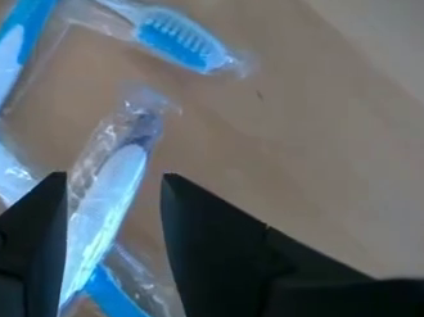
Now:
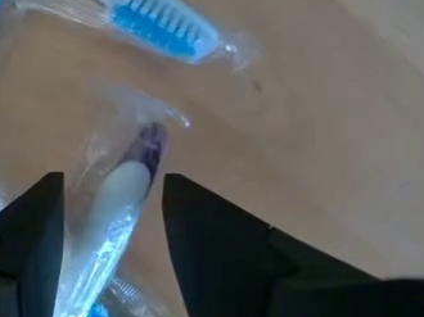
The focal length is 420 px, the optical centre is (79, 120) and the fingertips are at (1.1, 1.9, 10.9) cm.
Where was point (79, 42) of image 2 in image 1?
[111, 53]
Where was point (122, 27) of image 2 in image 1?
[146, 42]
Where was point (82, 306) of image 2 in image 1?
[87, 265]
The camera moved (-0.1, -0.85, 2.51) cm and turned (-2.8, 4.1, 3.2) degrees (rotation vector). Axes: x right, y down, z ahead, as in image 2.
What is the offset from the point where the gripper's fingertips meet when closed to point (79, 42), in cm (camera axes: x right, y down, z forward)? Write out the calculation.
In image 1: (111, 53)
Lens distortion: small
Without the rotation = (111, 53) rotated by (2.8, -4.1, -3.2) degrees = (77, 31)
Parallax in y = 31 − 42 = -11 px
Pixels from centre = 31 − 120 = -89 px
Depth = (focal length × move down − pixels from centre × move ahead) ÷ parallax = (420 × (-0.85) − (-89) × 2.51) ÷ (-11) = (-357 − (-223.39)) ÷ (-11) = -133.61 ÷ (-11) = 12.1 cm
Right of the camera = (x − centre x) × depth ÷ focal length = (79 − 79) × 12.1 ÷ 420 = 0.0 cm
Down from the camera = (y − centre y) × depth ÷ focal length = (42 − 120) × 12.1 ÷ 420 = -2.2 cm
From the fingertips = (right, down, depth) − fingertips = (0.0, -2.2, 12.1) − (1.1, 1.9, 10.9) = (-1.1, -4.1, 1.2) cm
Between the fingers? no
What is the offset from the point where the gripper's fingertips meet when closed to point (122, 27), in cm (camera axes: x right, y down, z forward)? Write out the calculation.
In image 1: (146, 42)
Lens distortion: small
Without the rotation = (146, 42) rotated by (2.8, -4.1, -3.2) degrees = (111, 19)
Parallax in x = 111 − 122 = -11 px
Pixels from centre = 111 − 79 = 32 px
Depth = (focal length × move right − pixels from centre × move ahead) ÷ parallax = (420 × (-0.1) − 32 × 2.51) ÷ (-11) = (-42 − 80.32) ÷ (-11) = -122.32 ÷ (-11) = 11.1 cm
Right of the camera = (x − centre x) × depth ÷ focal length = (122 − 79) × 11.1 ÷ 420 = 1.1 cm
Down from the camera = (y − centre y) × depth ÷ focal length = (27 − 120) × 11.1 ÷ 420 = -2.5 cm
From the fingertips = (right, down, depth) − fingertips = (1.1, -2.5, 11.1) − (1.1, 1.9, 10.9) = (0.0, -4.4, 0.2) cm
Between the fingers? no
